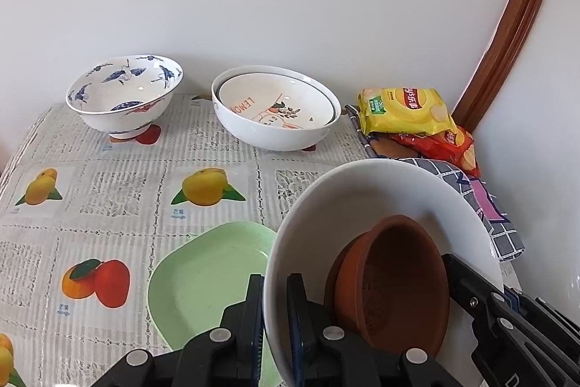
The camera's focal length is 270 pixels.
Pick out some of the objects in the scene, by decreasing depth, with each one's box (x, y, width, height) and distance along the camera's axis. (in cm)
red snack bag: [389, 126, 91, 52]; 42.5 cm
yellow snack bag: [358, 88, 98, 47]; 41.1 cm
checkered cloth: [346, 105, 178, 156]; 38.7 cm
brown clay bowl: [333, 215, 116, 141]; 12.4 cm

